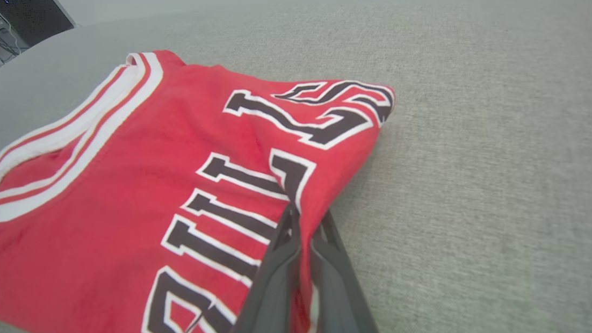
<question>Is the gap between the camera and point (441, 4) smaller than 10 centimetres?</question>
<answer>no</answer>
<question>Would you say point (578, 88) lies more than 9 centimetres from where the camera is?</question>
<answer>yes</answer>
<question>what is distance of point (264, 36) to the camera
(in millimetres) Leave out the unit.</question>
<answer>255</answer>
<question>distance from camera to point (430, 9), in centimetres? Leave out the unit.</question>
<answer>24</answer>
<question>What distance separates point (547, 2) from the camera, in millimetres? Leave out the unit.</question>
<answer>222</answer>
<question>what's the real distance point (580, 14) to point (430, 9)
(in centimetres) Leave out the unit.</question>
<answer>11</answer>
